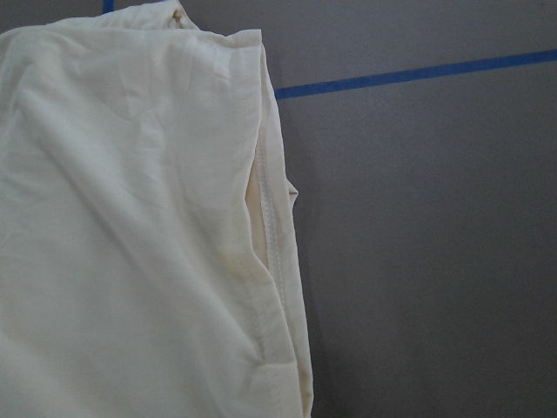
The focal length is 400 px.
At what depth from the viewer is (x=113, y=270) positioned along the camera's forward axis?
253 mm

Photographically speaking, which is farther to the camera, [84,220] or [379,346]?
[84,220]

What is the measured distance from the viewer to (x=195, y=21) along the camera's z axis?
1.136 feet

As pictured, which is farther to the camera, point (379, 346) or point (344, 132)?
point (344, 132)

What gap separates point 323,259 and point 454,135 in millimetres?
130

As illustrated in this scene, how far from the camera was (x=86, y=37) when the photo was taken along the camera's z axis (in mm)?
312

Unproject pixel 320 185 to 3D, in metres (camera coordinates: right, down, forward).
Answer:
(0.028, -0.016, 0.275)

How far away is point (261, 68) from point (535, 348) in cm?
25.8

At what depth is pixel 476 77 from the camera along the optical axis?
0.301 meters

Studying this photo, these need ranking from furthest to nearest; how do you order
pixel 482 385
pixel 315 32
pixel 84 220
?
pixel 315 32 → pixel 84 220 → pixel 482 385

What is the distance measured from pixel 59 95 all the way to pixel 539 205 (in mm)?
341

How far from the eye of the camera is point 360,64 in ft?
1.030

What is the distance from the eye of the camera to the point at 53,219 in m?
0.268

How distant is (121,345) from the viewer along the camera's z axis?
0.762 ft

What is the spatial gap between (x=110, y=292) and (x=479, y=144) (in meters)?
0.262

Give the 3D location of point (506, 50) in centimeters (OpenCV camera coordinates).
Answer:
(17.5, -12.1, 30.9)

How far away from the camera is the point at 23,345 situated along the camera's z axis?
0.234 m

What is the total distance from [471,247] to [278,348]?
0.441ft

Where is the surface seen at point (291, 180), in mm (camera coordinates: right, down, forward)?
(8, -19, 280)

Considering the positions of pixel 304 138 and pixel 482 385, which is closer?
pixel 482 385

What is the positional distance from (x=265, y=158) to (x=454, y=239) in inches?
5.31

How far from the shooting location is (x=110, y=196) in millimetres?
270

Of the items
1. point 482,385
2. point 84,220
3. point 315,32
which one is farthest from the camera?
point 315,32
